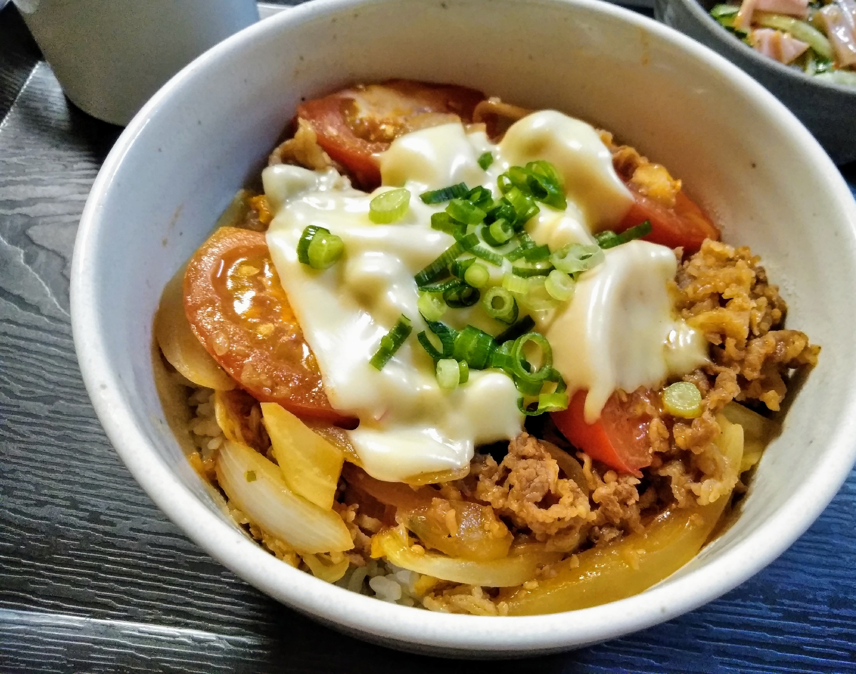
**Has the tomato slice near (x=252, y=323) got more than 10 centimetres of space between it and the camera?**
yep

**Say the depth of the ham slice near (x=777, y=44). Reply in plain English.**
31 centimetres.

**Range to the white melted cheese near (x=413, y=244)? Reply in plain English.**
Approximately 21 centimetres.

